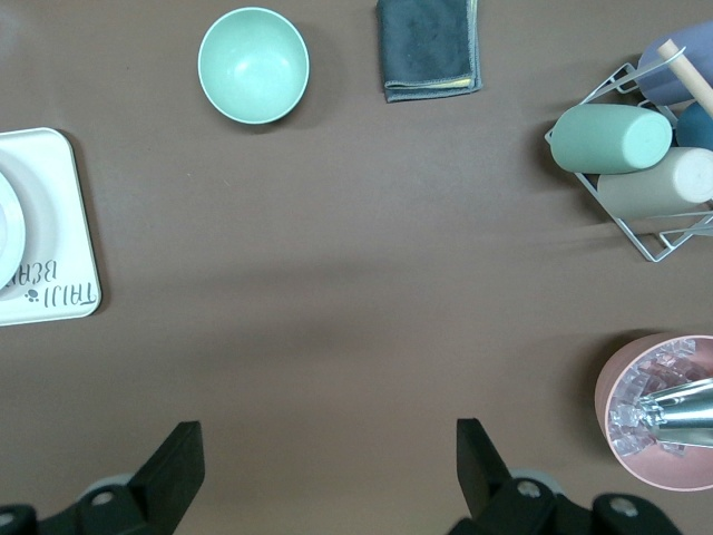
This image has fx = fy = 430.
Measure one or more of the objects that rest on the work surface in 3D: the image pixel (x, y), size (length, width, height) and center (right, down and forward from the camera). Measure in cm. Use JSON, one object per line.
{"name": "mint green bowl", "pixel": [254, 65], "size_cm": [13.0, 12.6, 5.2], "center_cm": [-12.5, -25.1, 54.6]}

